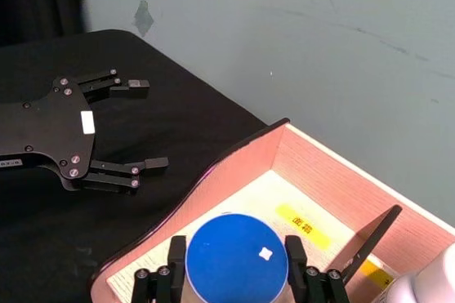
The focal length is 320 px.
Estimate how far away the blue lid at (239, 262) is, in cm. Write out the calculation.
True size: about 4.6 cm
Opposite edges: (186, 262), (287, 262)
Size in the image = 287 - 186 = 101 px
Distance from the camera = focal length * true size / size in the image = 320 * 4.6 / 101 = 14.6 cm
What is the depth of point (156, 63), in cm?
61.5
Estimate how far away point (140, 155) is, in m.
0.42
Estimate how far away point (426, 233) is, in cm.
21.9
